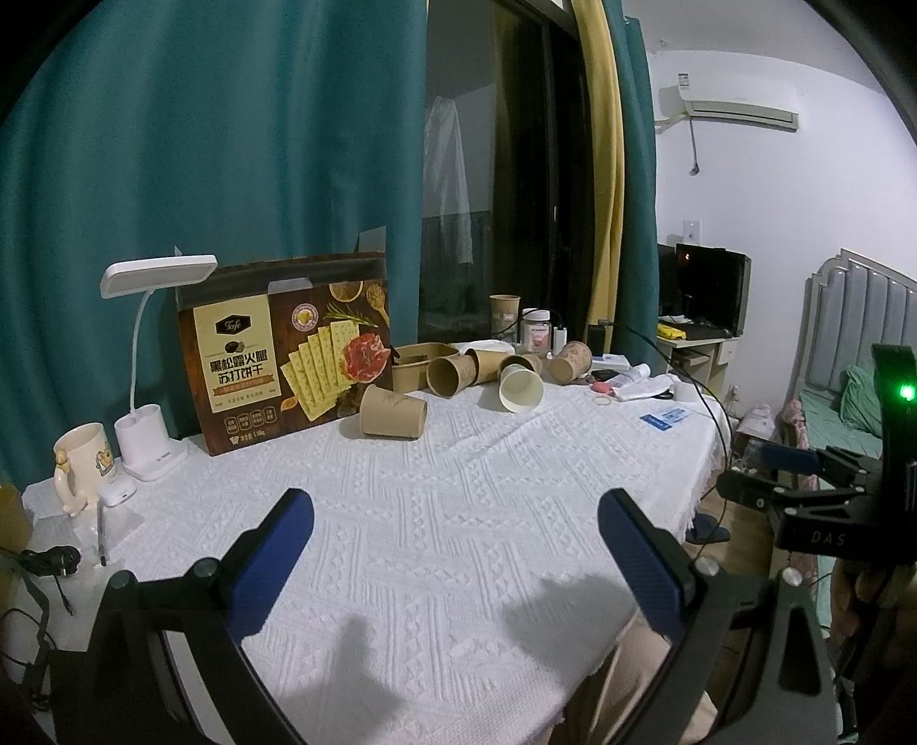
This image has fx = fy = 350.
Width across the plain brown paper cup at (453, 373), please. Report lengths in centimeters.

9.1

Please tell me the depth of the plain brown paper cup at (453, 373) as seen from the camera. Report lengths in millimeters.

646

